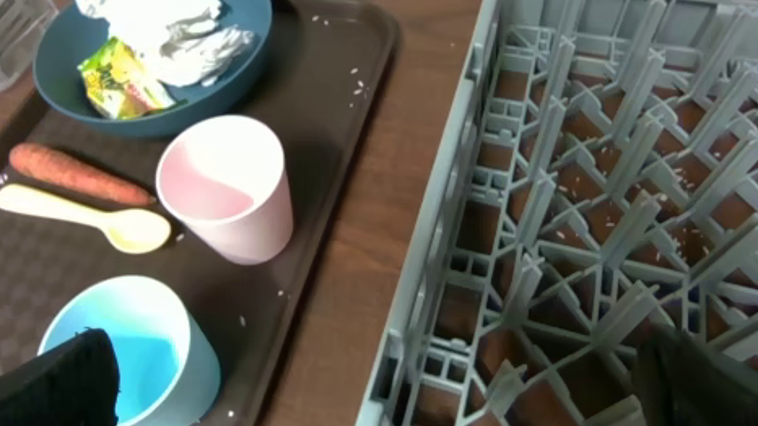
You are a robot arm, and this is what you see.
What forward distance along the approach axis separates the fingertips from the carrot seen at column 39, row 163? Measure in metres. Approx. 0.297 metres.
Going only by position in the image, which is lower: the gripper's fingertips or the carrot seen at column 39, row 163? The gripper's fingertips.
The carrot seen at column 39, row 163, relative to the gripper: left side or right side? Left.
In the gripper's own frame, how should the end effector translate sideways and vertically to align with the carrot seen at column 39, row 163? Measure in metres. Left: 0.252 metres; down: 0.085 metres.
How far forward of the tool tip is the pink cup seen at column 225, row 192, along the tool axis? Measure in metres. Approx. 0.250 metres.
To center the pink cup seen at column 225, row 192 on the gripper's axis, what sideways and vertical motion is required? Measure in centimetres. Left: 9.7 centimetres; down: 8.6 centimetres.
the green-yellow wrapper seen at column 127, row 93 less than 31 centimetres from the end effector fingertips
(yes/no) No.
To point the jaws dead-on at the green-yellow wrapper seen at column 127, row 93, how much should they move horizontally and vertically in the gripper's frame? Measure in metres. Left: 0.207 metres; down: 0.049 metres.
